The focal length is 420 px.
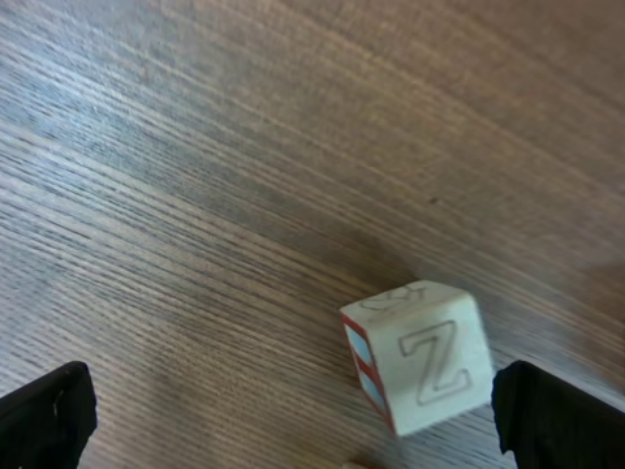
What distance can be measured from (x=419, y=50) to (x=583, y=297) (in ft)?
0.341

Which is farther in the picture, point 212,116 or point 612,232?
point 612,232

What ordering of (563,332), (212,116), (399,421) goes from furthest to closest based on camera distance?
(563,332)
(212,116)
(399,421)

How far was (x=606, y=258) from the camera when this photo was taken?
0.153 m

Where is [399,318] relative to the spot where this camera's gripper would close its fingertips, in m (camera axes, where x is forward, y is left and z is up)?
(0.014, -0.025, 0.012)

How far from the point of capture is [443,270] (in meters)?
0.142

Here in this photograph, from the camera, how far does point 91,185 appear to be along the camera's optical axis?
12.3 cm

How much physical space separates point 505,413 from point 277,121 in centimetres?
10.0

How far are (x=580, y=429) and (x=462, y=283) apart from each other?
7.4 cm

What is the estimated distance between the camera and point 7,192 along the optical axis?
4.70 inches

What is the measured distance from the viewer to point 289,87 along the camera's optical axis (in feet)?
0.435

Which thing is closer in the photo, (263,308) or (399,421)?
(399,421)

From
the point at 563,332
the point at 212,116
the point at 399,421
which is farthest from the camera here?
the point at 563,332

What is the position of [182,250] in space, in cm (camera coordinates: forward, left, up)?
(12.8, 3.9, -0.5)

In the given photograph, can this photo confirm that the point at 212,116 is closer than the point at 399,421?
No

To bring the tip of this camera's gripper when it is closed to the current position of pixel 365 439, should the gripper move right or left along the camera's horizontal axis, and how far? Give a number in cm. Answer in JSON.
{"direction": "right", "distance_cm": 2.1}

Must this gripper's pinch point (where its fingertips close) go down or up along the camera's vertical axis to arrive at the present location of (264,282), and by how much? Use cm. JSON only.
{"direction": "up", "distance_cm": 1.9}

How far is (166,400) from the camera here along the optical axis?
0.128 meters

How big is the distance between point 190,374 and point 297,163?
7.3cm

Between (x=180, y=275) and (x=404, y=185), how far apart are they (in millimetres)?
77

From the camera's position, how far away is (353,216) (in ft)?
0.447

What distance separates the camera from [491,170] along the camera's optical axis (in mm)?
144

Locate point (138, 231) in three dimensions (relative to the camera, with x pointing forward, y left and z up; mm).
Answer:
(125, 52, 1)

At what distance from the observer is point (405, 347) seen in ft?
0.353

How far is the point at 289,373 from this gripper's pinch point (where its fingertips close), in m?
0.041

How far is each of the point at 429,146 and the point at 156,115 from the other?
8.7cm

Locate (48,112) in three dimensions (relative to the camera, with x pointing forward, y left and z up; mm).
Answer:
(121, 77, 36)
